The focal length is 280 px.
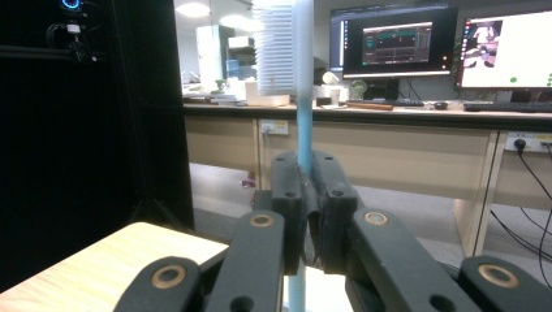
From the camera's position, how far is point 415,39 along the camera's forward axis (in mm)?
1568

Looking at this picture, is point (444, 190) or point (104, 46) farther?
point (444, 190)

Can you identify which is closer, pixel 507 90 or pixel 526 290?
pixel 526 290

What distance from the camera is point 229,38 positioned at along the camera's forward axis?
11.896 feet

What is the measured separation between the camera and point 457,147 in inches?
50.38

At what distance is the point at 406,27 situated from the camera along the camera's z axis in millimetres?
1570

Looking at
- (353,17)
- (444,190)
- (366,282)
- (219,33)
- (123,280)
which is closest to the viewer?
(366,282)

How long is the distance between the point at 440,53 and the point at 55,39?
1827 mm

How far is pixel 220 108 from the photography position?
3.826ft

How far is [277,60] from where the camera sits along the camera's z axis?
94 mm

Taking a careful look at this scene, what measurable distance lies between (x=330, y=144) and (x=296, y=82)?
57.16 inches

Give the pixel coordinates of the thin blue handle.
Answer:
(302, 124)

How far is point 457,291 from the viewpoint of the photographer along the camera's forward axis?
0.164ft

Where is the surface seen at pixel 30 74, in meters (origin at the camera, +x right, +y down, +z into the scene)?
(-0.914, -0.303, 1.047)

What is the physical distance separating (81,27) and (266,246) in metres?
1.432

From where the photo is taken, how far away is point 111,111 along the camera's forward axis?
1333mm

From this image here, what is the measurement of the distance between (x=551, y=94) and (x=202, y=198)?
2.198 m

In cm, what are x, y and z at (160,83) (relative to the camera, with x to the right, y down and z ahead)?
(-53.3, -33.5, 131.1)
